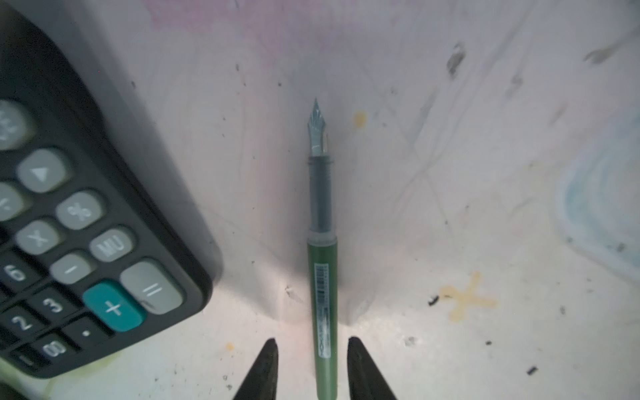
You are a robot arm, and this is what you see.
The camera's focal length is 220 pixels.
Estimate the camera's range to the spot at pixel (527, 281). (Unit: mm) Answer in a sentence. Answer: The z-distance from the camera to the spot at pixel (527, 281) is 90 mm.
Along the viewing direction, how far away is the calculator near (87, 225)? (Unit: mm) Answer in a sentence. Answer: Measured from the camera, the calculator near (87, 225) is 82 mm away.
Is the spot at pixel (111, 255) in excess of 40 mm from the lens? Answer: yes
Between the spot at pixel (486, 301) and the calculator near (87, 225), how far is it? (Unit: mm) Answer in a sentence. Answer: From the calculator near (87, 225) to the spot at pixel (486, 301) it is 160 mm.
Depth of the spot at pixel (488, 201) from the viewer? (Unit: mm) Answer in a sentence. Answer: The spot at pixel (488, 201) has a depth from the camera of 83 mm.
